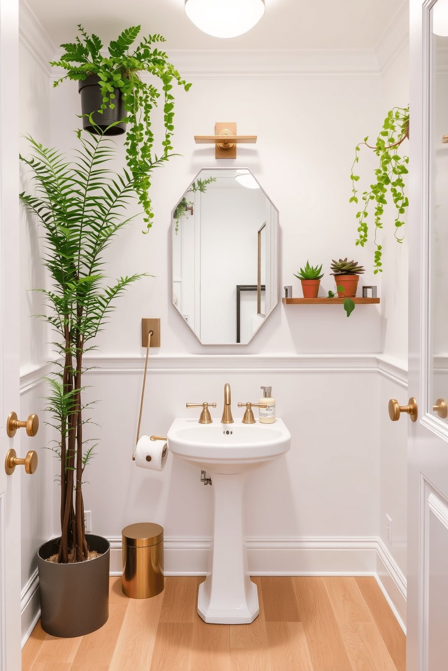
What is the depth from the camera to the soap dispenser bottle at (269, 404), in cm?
229.3
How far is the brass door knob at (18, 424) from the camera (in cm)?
113.1
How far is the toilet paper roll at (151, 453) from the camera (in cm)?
218.8
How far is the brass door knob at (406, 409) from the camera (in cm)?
126.4
